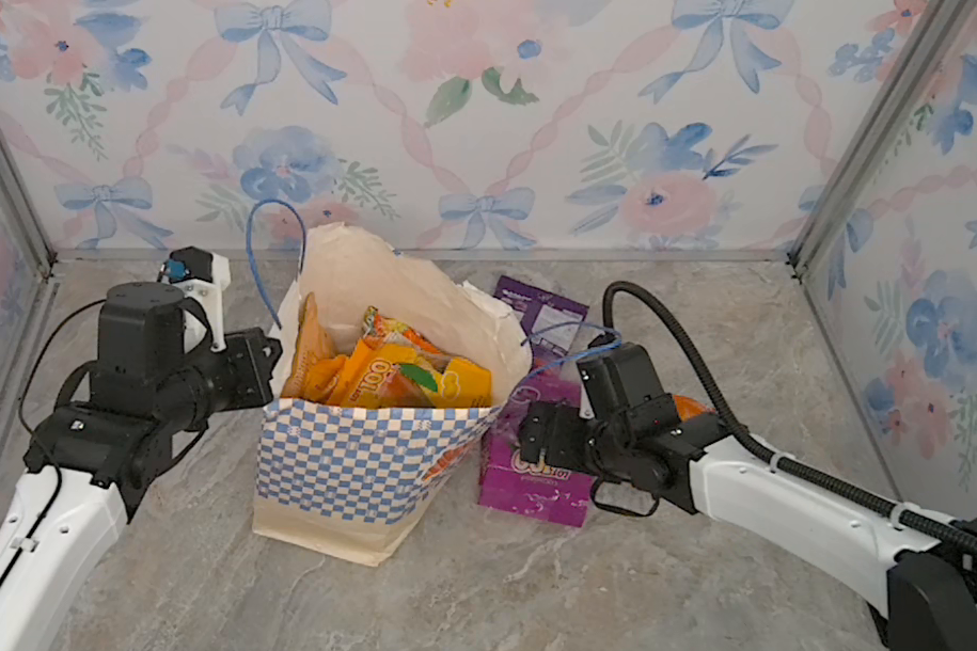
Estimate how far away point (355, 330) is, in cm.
102.0
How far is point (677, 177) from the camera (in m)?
1.166
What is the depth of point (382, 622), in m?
0.876
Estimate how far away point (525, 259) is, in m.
1.235
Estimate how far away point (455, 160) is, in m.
1.142
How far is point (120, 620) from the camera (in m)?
0.879
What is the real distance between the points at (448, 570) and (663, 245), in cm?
66.3
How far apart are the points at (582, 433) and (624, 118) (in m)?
0.505
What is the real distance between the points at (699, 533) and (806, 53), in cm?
61.9
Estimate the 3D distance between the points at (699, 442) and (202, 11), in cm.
75.1
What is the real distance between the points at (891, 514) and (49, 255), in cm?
114.6
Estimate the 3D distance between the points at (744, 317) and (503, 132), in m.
0.445
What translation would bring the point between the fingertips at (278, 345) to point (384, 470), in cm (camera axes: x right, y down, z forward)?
10.6, 12.4, 0.2
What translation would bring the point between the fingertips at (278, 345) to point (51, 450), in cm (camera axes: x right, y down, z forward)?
-12.1, 6.9, -25.3
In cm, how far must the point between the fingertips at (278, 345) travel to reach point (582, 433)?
32.1
